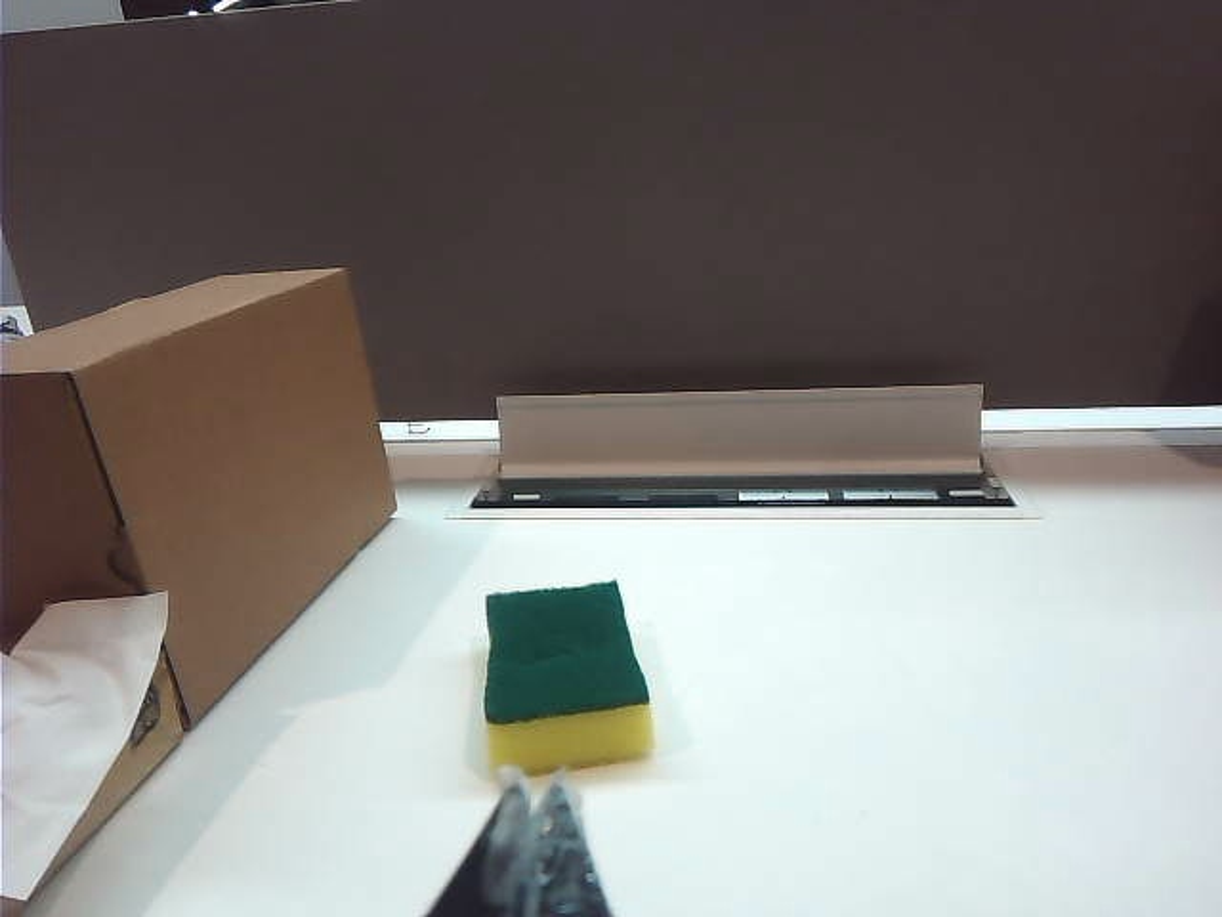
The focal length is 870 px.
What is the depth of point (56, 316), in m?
0.754
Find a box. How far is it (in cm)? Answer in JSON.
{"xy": [209, 461], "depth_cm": 42.0}
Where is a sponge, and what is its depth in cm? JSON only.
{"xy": [566, 675], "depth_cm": 38.2}
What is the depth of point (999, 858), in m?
0.311
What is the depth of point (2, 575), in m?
0.388
